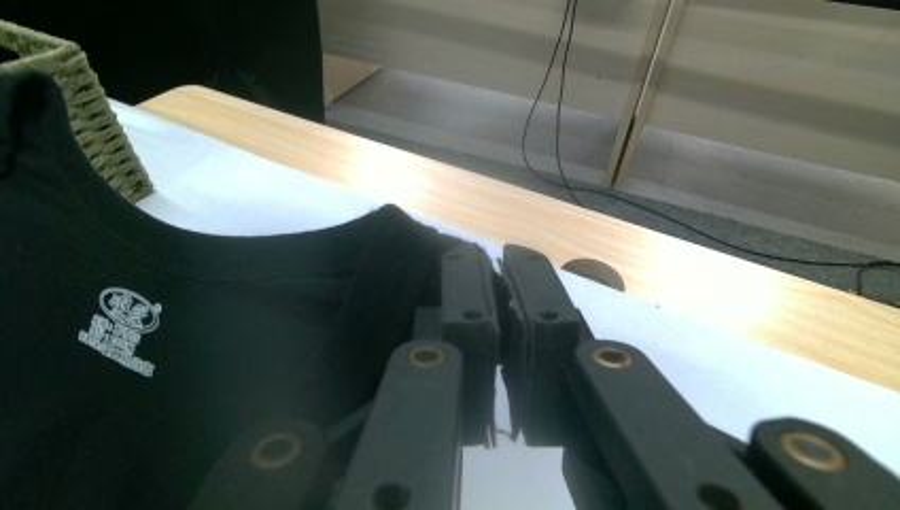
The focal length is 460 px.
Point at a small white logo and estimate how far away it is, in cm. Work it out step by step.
Location: (117, 330)
Opposite edges: (112, 359), (143, 298)
Size in pixels = √((143 − 112)² + (359 − 298)²) = 68 px
True size ≈ 2.3 cm
Depth = focal length × true size ÷ size in pixels = 460 × 2.3 ÷ 68 = 15.6 cm
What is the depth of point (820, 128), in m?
1.139
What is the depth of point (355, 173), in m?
0.444
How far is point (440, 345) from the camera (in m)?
0.073
